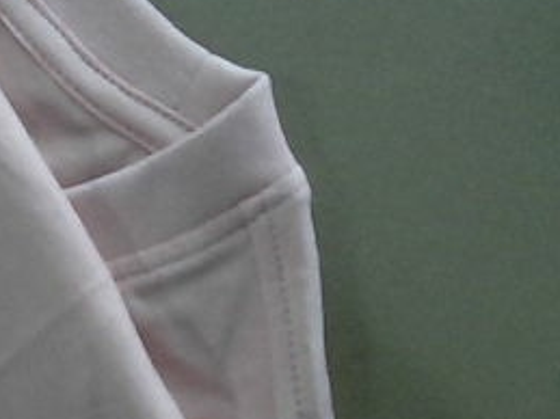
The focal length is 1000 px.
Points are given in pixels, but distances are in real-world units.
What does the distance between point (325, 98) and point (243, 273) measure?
0.04 metres

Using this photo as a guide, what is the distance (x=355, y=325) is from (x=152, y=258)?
1.61 inches

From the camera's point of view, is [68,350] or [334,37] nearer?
[68,350]

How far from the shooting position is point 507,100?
204mm

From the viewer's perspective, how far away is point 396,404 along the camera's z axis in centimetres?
19.3

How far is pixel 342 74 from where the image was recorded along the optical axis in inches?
7.99

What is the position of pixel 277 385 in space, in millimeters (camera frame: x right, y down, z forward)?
(0, 33, 189)

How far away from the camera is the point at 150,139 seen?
0.20 m

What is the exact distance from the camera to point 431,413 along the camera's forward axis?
193 mm

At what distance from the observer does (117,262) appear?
0.19m

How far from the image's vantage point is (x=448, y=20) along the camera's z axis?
206mm

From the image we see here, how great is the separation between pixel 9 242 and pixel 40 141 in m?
0.02

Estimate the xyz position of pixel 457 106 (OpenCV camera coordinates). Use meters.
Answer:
(0.034, -0.020, 0.203)

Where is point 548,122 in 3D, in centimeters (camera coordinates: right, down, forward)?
(5.1, -1.7, 20.4)

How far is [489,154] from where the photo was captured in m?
0.20

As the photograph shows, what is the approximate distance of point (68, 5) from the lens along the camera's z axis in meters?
0.20

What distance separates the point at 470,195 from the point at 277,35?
49mm

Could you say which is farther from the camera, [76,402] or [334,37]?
[334,37]
